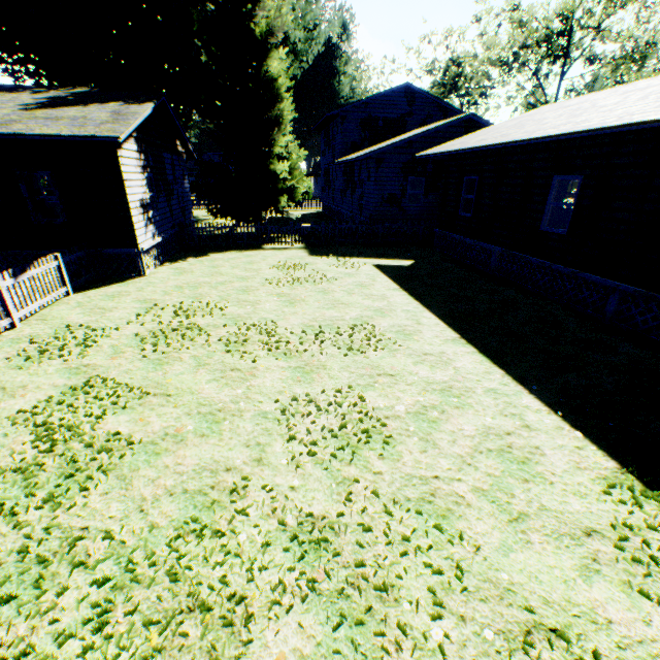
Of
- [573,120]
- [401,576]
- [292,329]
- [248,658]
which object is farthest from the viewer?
[573,120]

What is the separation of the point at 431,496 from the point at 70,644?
356 cm

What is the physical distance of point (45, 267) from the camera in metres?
9.33

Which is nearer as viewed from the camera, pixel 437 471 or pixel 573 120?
pixel 437 471

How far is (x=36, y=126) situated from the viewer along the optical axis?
9609 mm

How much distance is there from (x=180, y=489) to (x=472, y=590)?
129 inches

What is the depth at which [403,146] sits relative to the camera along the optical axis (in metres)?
18.5

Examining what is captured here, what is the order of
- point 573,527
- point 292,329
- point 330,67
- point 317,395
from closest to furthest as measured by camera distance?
point 573,527, point 317,395, point 292,329, point 330,67

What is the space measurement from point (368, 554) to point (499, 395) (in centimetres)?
373

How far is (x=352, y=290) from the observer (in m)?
11.1

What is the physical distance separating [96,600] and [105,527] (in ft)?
2.56

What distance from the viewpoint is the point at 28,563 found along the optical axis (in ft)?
10.5

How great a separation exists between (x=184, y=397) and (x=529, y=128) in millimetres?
13131

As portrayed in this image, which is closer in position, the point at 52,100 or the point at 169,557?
the point at 169,557

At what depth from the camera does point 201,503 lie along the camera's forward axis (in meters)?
3.79

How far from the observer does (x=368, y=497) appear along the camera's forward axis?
3.88 m

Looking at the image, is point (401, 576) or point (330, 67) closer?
point (401, 576)

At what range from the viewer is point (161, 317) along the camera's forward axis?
29.0ft

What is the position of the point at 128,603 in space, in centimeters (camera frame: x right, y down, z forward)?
(-177, 240, 290)

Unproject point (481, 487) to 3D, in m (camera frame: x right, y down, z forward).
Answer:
(1.85, 1.92, 4.03)

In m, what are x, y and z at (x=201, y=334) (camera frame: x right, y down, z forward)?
(-3.04, 0.11, 7.82)

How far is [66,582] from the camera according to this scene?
10.00ft

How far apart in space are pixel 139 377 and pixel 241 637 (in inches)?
187
